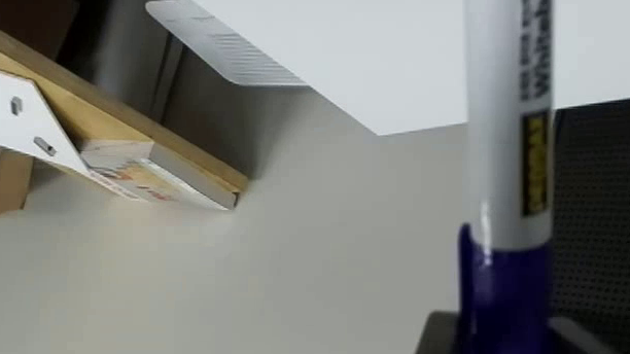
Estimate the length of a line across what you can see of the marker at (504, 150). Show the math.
Real size ≈ 1.6 cm
Opposite edges: (468, 150), (554, 151)
Size in pixels = √((554 − 468)² + (151 − 150)²) = 86 px
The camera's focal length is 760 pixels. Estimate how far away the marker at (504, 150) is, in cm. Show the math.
Depth = focal length × real size ÷ size in pixels = 760 × 1.6 ÷ 86 = 14.1 cm
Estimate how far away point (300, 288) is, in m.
1.234
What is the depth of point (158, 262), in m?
1.531
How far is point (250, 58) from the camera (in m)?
1.308
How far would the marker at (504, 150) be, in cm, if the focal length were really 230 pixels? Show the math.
Depth = focal length × real size ÷ size in pixels = 230 × 1.6 ÷ 86 = 4.3 cm
